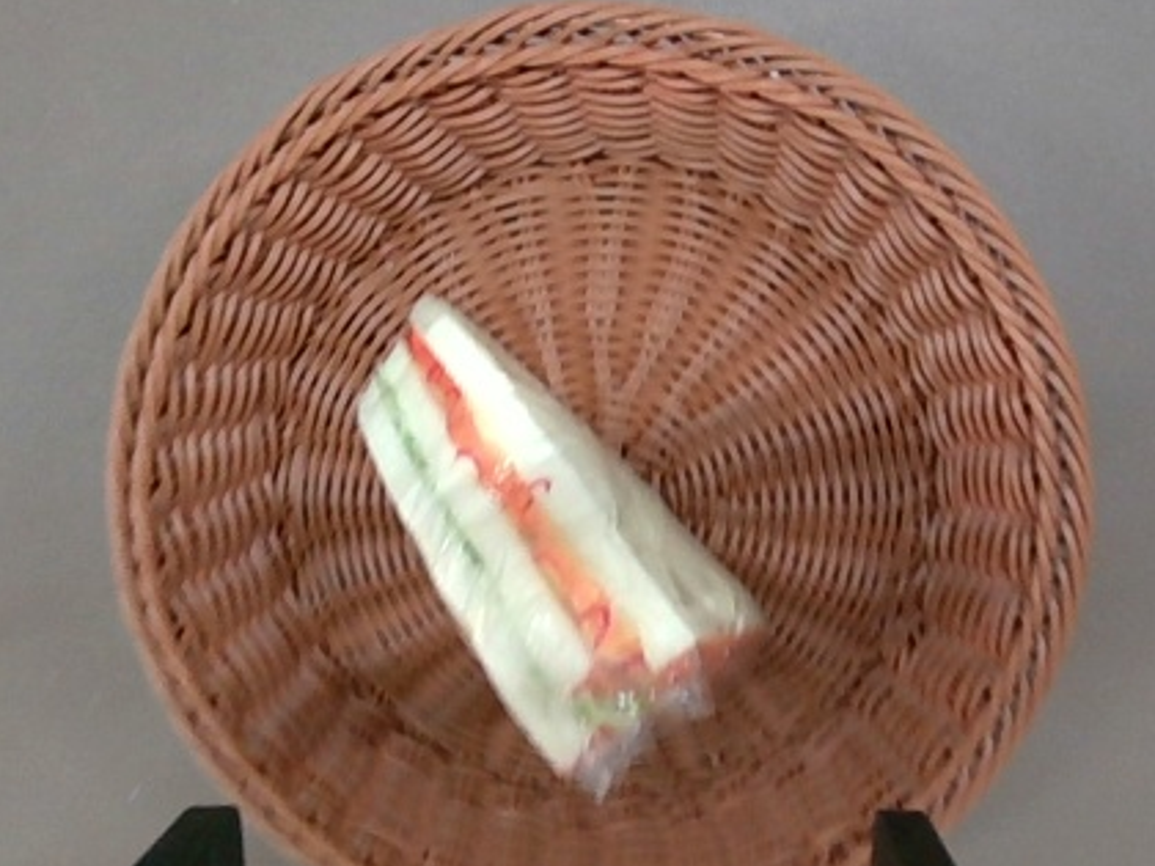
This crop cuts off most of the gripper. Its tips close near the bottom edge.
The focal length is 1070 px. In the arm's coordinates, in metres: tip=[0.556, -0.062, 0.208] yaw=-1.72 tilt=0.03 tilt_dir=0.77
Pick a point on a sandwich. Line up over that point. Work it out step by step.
Sandwich: pixel (543, 540)
Where the gripper would land: (600, 652)
Gap right in the picture: about -0.015 m
Gap up in the picture: about 0.022 m
Picture right, in the arm's axes = (cos(yaw), sin(yaw)) = (cos(-1.72), sin(-1.72)) = (-0.149, -0.989)
Picture up, in the arm's axes = (-sin(yaw), cos(yaw)) = (0.989, -0.149)
Move = gap right * picture right + gap up * picture up = -0.015 * (-0.149, -0.989) + 0.022 * (0.989, -0.149) = (0.024, 0.012) m
Target = tip + move = (0.556, -0.062) + (0.024, 0.012) = (0.580, -0.050) m
Distance to move = sqrt(0.024^2 + 0.012^2) = 0.027 m
Lined up before moving (within 0.02 m)? 0.027 >= 0.02, so no
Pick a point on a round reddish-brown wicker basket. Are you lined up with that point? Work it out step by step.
Round reddish-brown wicker basket: pixel (914, 306)
Where the gripper would land: (600, 652)
Gap right in the picture: about 0.094 m
Gap up in the picture: about 0.081 m
Picture right, in the arm's axes = (cos(yaw), sin(yaw)) = (cos(-1.72), sin(-1.72)) = (-0.149, -0.989)
Picture up, in the arm's axes = (-sin(yaw), cos(yaw)) = (0.989, -0.149)
Move = gap right * picture right + gap up * picture up = 0.094 * (-0.149, -0.989) + 0.081 * (0.989, -0.149) = (0.066, -0.105) m
Target = tip + move = (0.556, -0.062) + (0.066, -0.105) = (0.622, -0.167) m
Distance to move = sqrt(0.066^2 + (-0.105)^2) = 0.124 m
Lined up (within 0.02 m)? 0.124 >= 0.02, so no
